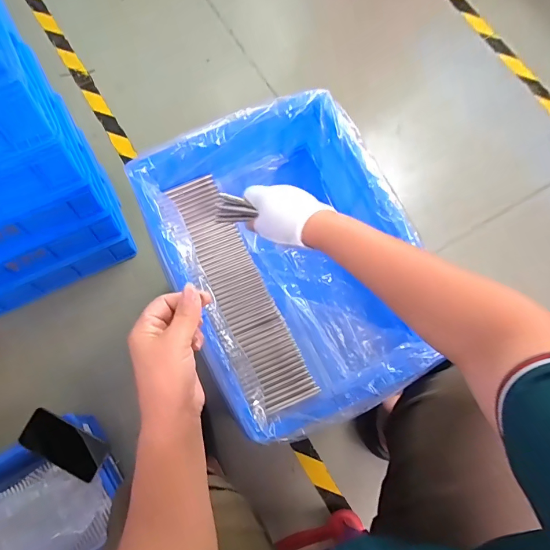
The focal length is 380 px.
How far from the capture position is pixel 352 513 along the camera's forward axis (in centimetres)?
73.9

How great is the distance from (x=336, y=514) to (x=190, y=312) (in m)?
0.651

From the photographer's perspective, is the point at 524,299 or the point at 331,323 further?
the point at 331,323

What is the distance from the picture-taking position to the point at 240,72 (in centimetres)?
109.6

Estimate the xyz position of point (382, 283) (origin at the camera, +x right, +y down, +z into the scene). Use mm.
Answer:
(108, 13, 407)

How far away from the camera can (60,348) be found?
0.853 m

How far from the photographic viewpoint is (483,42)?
119.3 cm

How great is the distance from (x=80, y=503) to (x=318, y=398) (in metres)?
0.514

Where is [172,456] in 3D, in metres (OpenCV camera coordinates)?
(-0.084, 0.149, 0.286)

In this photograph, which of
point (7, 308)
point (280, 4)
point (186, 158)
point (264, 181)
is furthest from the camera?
point (280, 4)

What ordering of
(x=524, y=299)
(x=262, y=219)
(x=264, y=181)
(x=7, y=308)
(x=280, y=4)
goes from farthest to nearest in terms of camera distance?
(x=280, y=4) > (x=7, y=308) > (x=264, y=181) > (x=262, y=219) > (x=524, y=299)

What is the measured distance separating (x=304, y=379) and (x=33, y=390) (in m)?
0.674

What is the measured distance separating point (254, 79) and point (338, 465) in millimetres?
995

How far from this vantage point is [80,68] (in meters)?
1.064

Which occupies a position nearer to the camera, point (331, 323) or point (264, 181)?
point (331, 323)

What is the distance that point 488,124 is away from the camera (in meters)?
1.220

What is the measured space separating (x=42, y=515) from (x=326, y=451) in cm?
56.5

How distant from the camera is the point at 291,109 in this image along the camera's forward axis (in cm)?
56.7

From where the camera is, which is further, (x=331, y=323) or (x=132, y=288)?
(x=132, y=288)

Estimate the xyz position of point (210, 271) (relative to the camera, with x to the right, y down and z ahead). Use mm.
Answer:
(-97, 0, 556)

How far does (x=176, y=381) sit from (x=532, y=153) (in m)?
1.194

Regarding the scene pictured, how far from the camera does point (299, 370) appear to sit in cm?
51.3

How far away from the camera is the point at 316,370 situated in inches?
21.93
